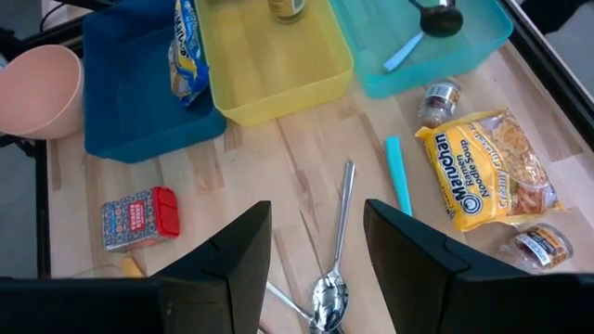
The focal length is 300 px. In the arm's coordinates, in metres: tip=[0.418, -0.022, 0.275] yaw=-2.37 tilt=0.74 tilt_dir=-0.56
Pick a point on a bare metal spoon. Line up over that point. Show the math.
Bare metal spoon: pixel (339, 233)
Spot straight below the gripper: (352, 258)
Offset right in the image: about -0.015 m
Offset up in the image: about 0.030 m
Image right, in the arm's axes = (cos(yaw), sin(yaw)) = (cos(-2.37), sin(-2.37)) = (-0.717, -0.697)
Image up, in the arm's axes = (-sin(yaw), cos(yaw)) = (0.697, -0.717)
Move = offset right * image right + offset up * image up = -0.015 * (-0.717, -0.697) + 0.030 * (0.697, -0.717) = (0.032, -0.011) m
Goal = tip + move = (0.418, -0.022) + (0.032, -0.011) = (0.450, -0.033) m
Length of the move = sqrt(0.032^2 + (-0.011)^2) = 0.034 m
Lined up before the move (within 0.02 m)? 0.034 >= 0.02, so no
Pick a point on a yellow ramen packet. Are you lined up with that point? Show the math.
Yellow ramen packet: pixel (492, 172)
Spot straight below the gripper: (352, 258)
Offset right in the image: about 0.161 m
Offset up in the image: about 0.088 m
Image right, in the arm's axes = (cos(yaw), sin(yaw)) = (cos(-2.37), sin(-2.37)) = (-0.717, -0.697)
Image up, in the arm's axes = (-sin(yaw), cos(yaw)) = (0.697, -0.717)
Move = offset right * image right + offset up * image up = 0.161 * (-0.717, -0.697) + 0.088 * (0.697, -0.717) = (-0.054, -0.175) m
Goal = tip + move = (0.418, -0.022) + (-0.054, -0.175) = (0.364, -0.197) m
Length of the move = sqrt((-0.054)^2 + (-0.175)^2) = 0.183 m
Lined up (within 0.02 m)? 0.183 >= 0.02, so no
